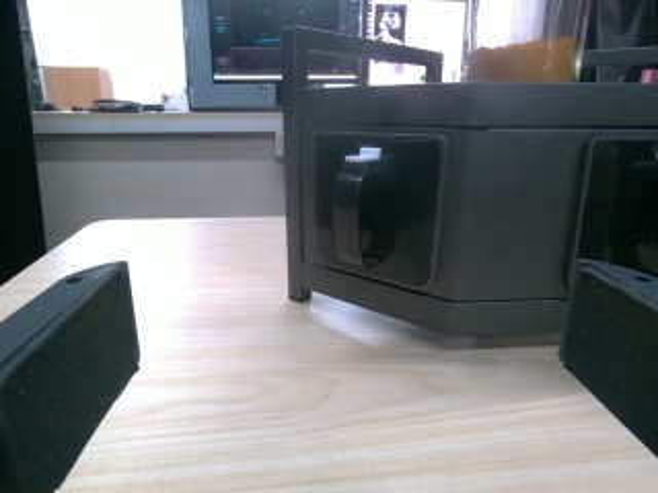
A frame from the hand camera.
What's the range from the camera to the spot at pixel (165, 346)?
0.24 m
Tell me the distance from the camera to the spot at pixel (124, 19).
3.28 m
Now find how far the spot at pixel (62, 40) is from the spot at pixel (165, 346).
3.97 m
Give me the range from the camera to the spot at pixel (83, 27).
3.28 m
